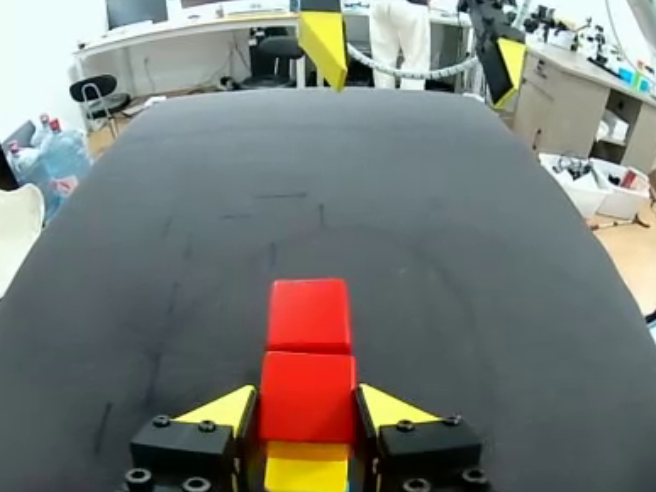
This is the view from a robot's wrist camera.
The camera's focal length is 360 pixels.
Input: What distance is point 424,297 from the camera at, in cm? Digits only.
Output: 29.0
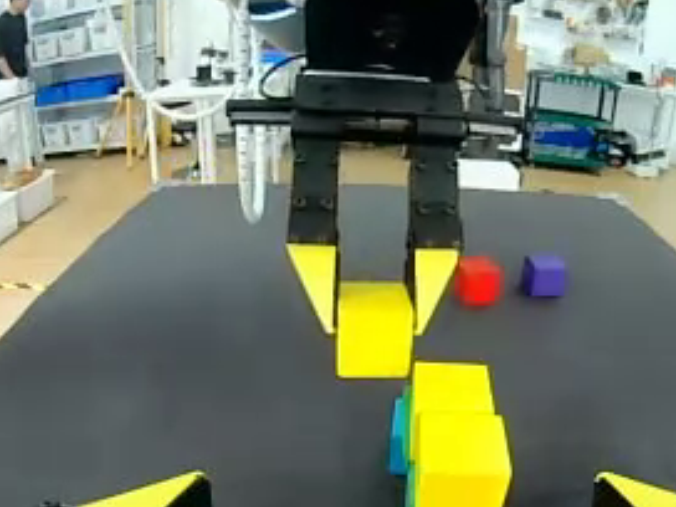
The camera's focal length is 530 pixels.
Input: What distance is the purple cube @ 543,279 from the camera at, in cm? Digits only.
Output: 43.2
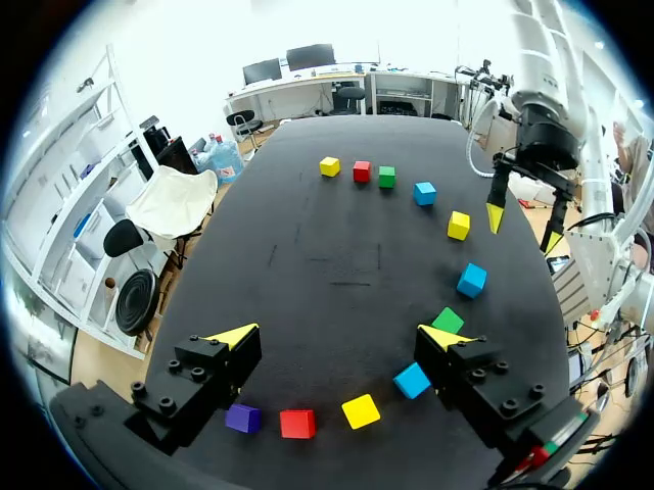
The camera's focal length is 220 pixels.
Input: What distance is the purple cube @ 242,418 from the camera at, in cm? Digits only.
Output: 16.2
